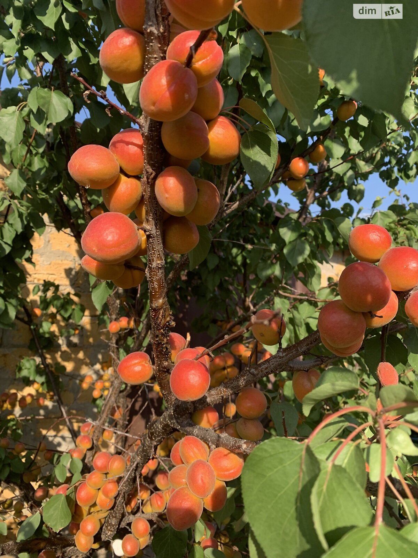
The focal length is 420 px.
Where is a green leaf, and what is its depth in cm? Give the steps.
Location: (293, 75)
Edges: (280, 33), (306, 129)
Apparent size = sqrt((306 - 280)**2 + (129 - 33)**2) = 99 px
True size ~ 8.0 cm
Depth = focal length * true size / apparent size = 420 * 8.0 / 99 = 33.9 cm
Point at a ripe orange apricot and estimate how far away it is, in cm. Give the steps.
Location: (168, 91)
Edges: (150, 118), (184, 66)
Apparent size = sqrt((184 - 150)**2 + (118 - 66)**2) = 62 px
True size ~ 4.8 cm
Depth = focal length * true size / apparent size = 420 * 4.8 / 62 = 32.5 cm
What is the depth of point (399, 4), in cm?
25.3
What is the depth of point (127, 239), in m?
0.424
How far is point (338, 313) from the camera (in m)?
0.435
